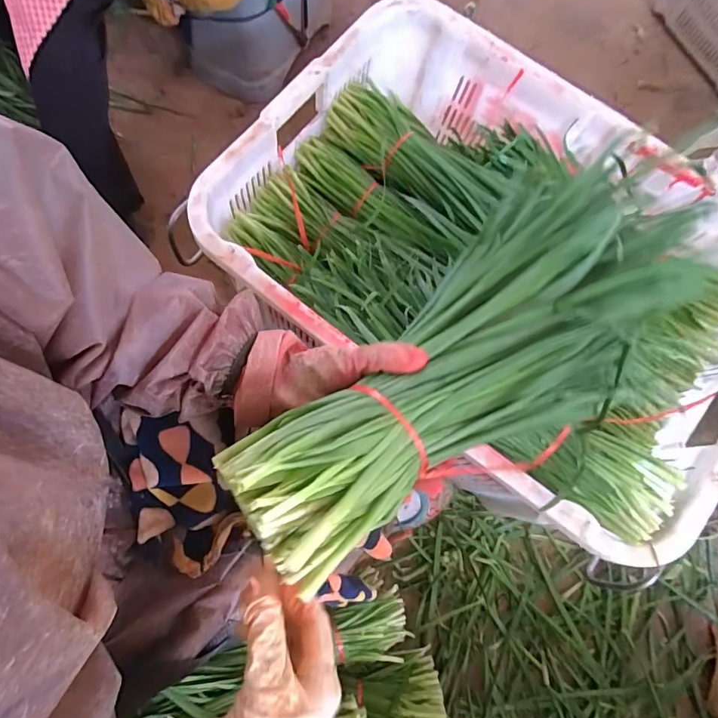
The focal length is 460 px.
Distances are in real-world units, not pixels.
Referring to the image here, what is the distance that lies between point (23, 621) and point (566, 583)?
885 mm

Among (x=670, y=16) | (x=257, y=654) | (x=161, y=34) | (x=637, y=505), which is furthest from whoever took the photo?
(x=670, y=16)

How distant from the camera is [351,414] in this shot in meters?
0.283

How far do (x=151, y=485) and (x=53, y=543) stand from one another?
171 mm

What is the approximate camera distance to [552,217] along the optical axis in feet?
1.259

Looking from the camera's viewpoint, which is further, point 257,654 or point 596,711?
point 596,711

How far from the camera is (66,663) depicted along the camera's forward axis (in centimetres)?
14.7

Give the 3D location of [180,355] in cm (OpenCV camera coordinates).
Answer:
(-12.0, -0.1, 29.3)

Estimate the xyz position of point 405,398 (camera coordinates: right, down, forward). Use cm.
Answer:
(2.8, 2.6, 29.7)

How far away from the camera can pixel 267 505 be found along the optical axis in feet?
0.773

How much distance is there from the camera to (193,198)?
552mm

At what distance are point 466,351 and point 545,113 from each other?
524 millimetres

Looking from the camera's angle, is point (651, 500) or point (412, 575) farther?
point (412, 575)

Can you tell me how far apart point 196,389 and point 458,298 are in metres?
0.199

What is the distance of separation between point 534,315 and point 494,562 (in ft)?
1.970

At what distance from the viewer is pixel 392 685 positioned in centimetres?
63.5

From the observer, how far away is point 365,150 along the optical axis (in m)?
0.693

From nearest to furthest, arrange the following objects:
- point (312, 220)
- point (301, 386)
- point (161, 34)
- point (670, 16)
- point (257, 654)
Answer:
1. point (257, 654)
2. point (301, 386)
3. point (312, 220)
4. point (161, 34)
5. point (670, 16)

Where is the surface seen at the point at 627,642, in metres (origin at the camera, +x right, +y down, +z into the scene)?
(0.447, 0.482, 0.803)

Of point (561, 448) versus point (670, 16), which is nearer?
point (561, 448)

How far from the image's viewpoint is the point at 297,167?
67.9cm

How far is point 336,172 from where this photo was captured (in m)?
0.694

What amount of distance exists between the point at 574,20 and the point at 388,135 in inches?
33.17
